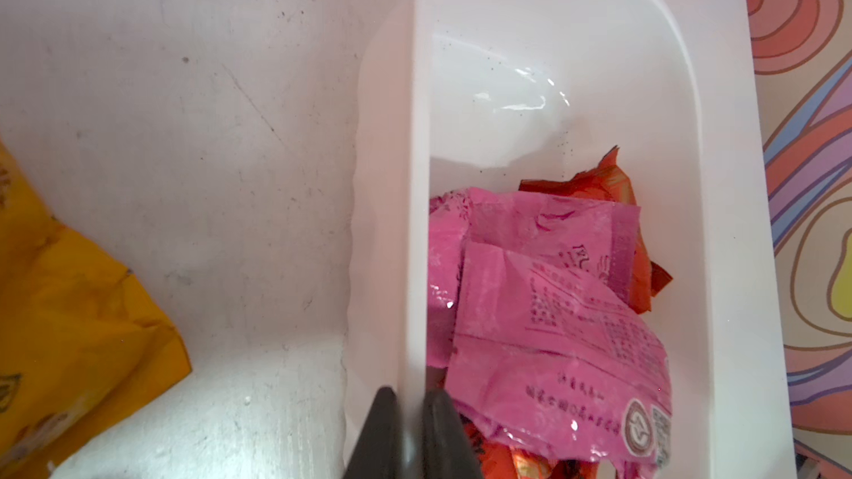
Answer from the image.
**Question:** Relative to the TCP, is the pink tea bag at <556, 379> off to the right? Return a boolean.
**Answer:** true

